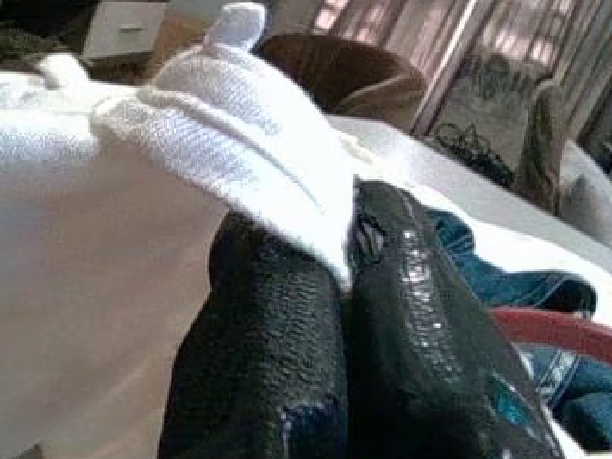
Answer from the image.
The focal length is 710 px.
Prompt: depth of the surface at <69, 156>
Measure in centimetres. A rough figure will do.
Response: Roughly 9 centimetres

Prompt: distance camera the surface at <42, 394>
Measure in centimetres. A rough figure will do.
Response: Roughly 12 centimetres

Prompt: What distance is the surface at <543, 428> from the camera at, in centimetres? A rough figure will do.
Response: Roughly 6 centimetres

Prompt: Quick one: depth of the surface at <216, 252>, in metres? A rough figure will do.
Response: Roughly 0.07 metres

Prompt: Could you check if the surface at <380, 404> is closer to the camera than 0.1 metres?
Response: Yes

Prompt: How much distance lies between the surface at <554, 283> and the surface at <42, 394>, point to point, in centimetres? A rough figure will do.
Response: Roughly 36 centimetres

